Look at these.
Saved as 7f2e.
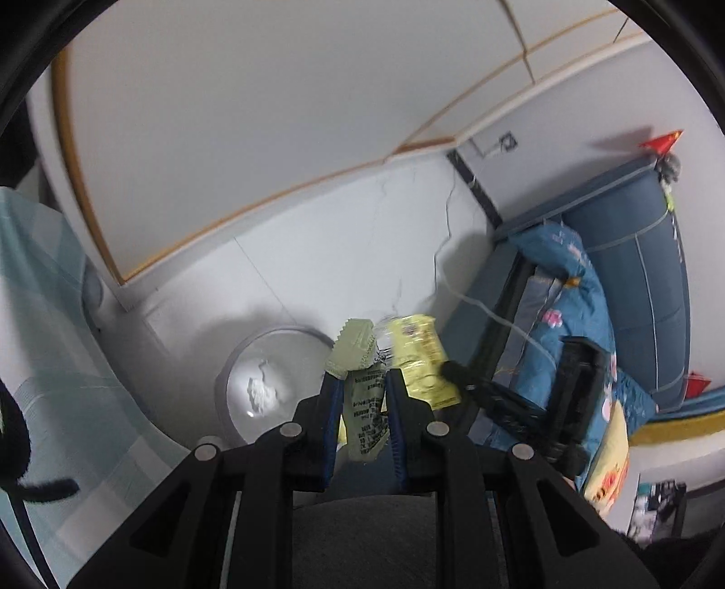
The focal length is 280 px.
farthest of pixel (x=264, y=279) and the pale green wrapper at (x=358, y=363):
Pixel (x=264, y=279).
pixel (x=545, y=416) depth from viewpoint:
166 millimeters.
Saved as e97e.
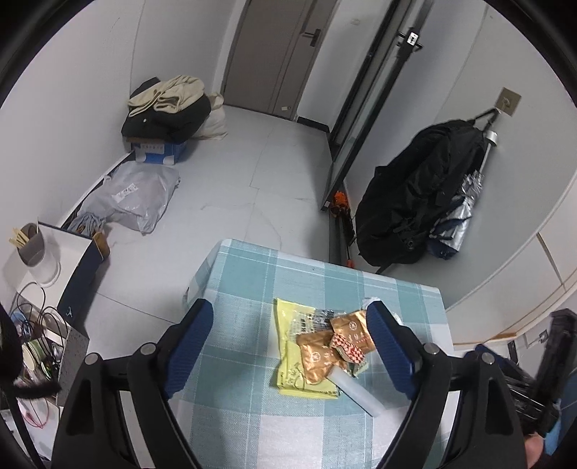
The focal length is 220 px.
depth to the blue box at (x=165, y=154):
992 millimeters.
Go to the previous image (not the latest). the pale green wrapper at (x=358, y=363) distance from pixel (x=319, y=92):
341 millimeters.
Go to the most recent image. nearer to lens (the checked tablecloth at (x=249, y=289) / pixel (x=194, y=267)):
The checked tablecloth at (x=249, y=289).
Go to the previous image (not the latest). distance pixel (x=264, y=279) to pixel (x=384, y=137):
442 millimeters.
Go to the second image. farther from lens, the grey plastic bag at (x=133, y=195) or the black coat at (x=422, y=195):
The grey plastic bag.
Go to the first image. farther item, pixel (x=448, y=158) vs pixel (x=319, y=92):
Pixel (x=448, y=158).
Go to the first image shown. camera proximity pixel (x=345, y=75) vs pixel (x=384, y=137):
Pixel (x=345, y=75).
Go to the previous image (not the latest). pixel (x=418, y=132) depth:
685 millimeters.
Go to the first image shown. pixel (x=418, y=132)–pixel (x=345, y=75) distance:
510 millimeters.
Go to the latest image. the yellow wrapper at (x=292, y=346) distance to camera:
235 millimeters.
